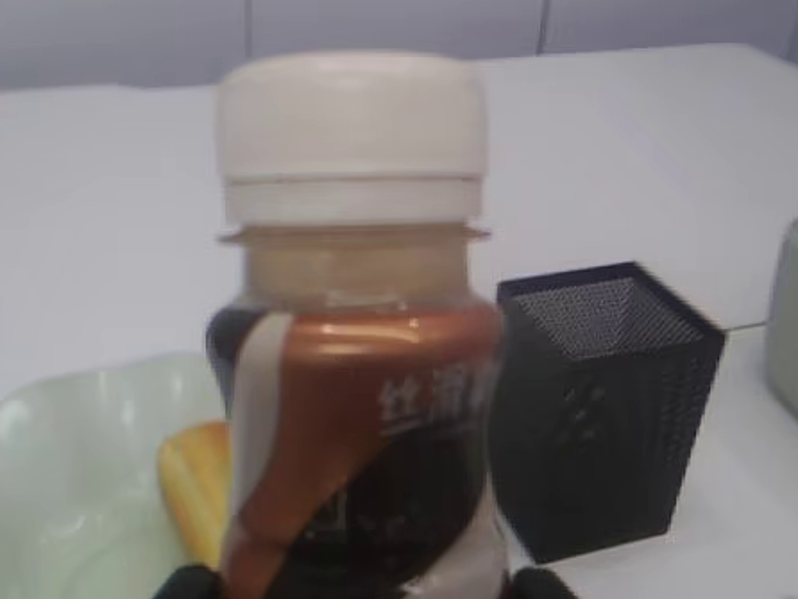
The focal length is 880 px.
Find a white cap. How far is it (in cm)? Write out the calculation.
Position in the image: (333, 138)
Edges: (219, 138), (483, 138)
Size in the image = 483 − 219 = 264 px
Actual size ≈ 2.8 cm
Depth = focal length × actual size ÷ size in the image = 880 × 2.8 ÷ 264 = 9.3 cm
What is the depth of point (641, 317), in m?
0.414
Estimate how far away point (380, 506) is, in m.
0.092
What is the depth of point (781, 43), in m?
1.099
